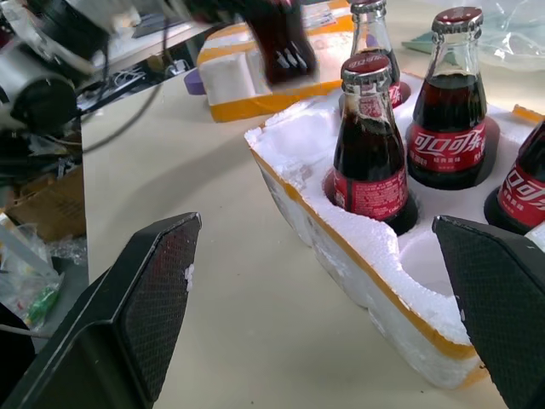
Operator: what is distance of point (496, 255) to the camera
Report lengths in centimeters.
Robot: It's 7.2 centimeters away.
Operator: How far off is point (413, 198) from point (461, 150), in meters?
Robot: I get 0.043 meters.
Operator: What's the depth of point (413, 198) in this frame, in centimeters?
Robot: Around 23.4 centimeters.
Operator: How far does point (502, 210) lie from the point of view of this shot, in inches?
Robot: Approximately 7.9 inches.
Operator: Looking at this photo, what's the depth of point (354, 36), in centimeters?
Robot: The depth is 29.7 centimeters.
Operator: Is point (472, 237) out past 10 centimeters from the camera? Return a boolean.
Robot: false
